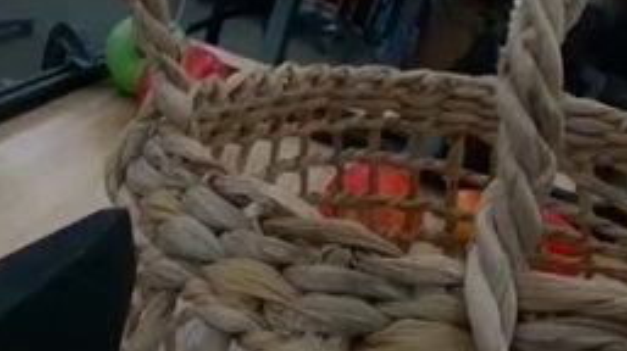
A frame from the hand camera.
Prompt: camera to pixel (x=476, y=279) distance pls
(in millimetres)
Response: 134 mm.

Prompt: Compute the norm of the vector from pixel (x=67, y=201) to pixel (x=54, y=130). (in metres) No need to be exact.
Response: 0.12 m.

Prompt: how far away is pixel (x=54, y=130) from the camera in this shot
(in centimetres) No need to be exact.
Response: 66 cm.

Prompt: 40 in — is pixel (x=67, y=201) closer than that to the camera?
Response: Yes.

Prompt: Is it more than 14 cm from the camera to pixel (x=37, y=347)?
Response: No.

